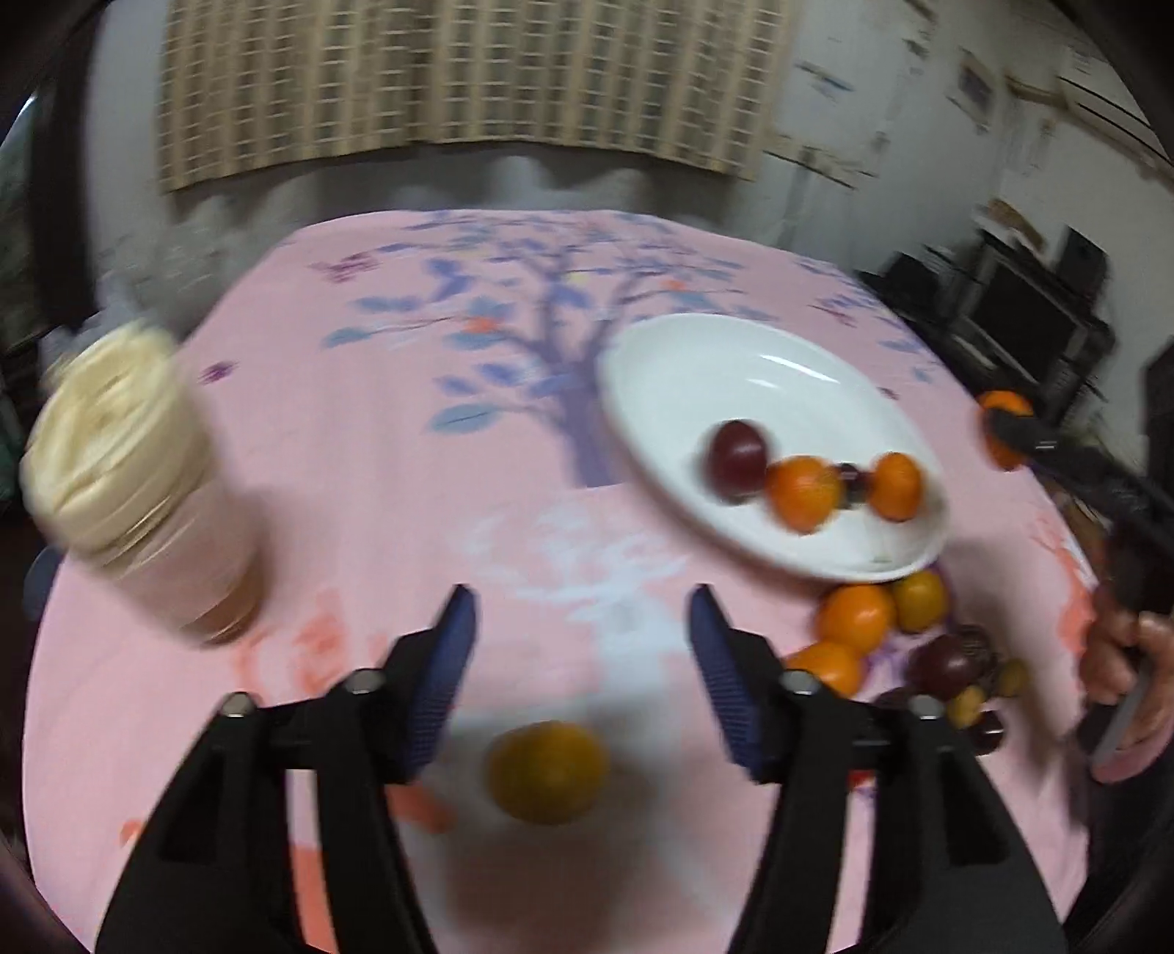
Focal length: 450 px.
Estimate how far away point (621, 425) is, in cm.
22.9
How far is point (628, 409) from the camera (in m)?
0.266
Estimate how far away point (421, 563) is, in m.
0.194
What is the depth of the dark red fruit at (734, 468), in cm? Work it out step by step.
Physical size ≈ 4.2 cm
Opposite edges: (729, 500), (743, 421)
Size in the image = sqrt((743 - 729)^2 + (500 - 421)^2) = 80 px
Distance = focal length * physical size / size in the image = 450 * 4.2 / 80 = 23.6 cm
